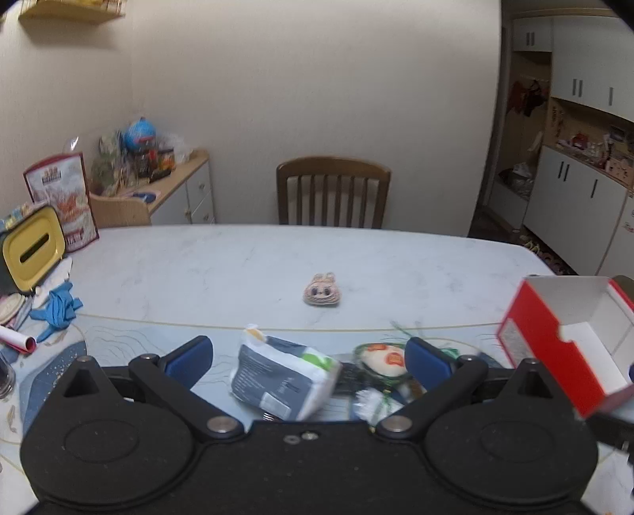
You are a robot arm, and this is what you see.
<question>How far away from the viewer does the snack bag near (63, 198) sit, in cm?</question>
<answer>around 47.6 cm</answer>
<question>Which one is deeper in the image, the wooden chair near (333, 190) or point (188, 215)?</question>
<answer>the wooden chair near (333, 190)</answer>
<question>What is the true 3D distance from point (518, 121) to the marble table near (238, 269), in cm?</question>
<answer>around 326.1 cm</answer>
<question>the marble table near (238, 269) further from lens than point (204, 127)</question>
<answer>no</answer>
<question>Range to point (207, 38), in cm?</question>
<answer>around 86.6 cm</answer>
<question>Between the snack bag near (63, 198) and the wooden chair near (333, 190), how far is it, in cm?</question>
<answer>around 99.3 cm</answer>
